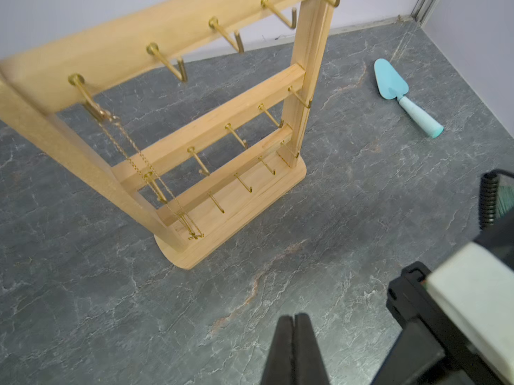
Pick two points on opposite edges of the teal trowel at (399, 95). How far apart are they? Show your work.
Real size ≈ 19.2 cm
Edges: (374, 65), (435, 137)
Apparent size = √((435 - 374)² + (137 - 65)²) = 94 px
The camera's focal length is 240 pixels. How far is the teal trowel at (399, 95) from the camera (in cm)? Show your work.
Depth = focal length × real size / apparent size = 240 × 19.2 / 94 = 49.0 cm
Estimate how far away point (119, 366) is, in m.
0.286
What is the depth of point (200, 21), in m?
0.140
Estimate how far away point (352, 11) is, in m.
0.582
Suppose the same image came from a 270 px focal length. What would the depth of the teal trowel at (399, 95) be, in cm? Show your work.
Depth = focal length × real size / apparent size = 270 × 19.2 / 94 = 55.1 cm
